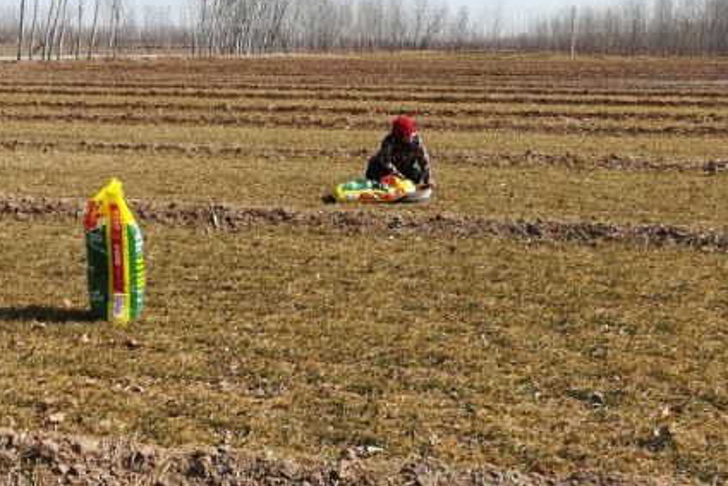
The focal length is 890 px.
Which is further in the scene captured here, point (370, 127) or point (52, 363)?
point (370, 127)

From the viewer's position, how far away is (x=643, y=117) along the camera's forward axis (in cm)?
2658

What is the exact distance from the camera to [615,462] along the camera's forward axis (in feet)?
16.2

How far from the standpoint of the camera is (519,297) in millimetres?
8480

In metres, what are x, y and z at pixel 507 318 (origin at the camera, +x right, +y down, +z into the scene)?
(1.25, 0.66, 7.79)

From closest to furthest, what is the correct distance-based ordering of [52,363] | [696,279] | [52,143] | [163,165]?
[52,363], [696,279], [163,165], [52,143]

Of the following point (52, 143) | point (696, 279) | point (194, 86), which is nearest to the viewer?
point (696, 279)

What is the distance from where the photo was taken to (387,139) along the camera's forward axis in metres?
14.0

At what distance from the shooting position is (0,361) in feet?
21.1

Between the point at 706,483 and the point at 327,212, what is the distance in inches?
321

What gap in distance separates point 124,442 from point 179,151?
14809 millimetres

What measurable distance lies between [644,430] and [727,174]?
12544 mm

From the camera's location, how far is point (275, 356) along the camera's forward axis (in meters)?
6.68

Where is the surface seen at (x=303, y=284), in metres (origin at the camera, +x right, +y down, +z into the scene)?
(-0.61, 0.41, 8.95)

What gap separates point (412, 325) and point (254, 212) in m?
5.18

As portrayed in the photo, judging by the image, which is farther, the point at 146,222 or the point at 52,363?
the point at 146,222

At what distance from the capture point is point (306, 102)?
1226 inches

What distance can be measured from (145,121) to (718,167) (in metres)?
15.5

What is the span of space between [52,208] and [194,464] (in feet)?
28.4

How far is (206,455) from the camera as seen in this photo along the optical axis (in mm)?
4672

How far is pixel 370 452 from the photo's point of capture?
4956 millimetres

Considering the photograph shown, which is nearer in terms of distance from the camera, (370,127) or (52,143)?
(52,143)

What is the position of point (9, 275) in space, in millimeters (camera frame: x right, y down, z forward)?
(-3570, 330, 9016)
